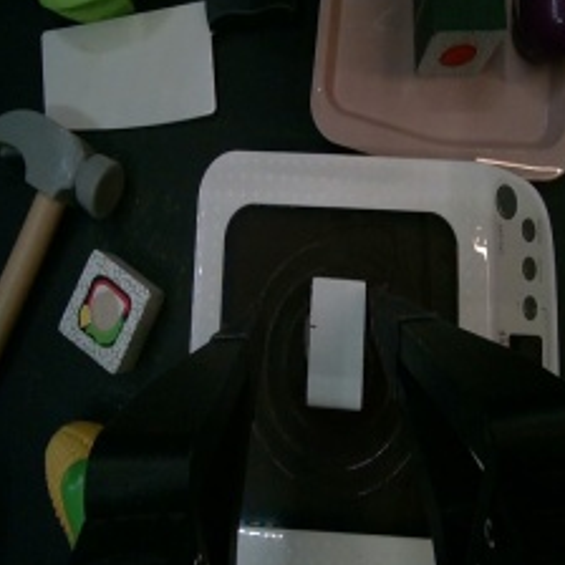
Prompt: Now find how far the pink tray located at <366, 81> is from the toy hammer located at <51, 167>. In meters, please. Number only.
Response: 0.173

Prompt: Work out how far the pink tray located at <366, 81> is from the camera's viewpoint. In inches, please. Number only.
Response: 8.9

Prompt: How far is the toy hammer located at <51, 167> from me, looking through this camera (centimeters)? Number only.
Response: 20.5

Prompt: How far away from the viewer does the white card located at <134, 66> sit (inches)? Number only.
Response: 9.1

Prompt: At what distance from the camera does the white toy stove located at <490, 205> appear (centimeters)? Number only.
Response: 18.5

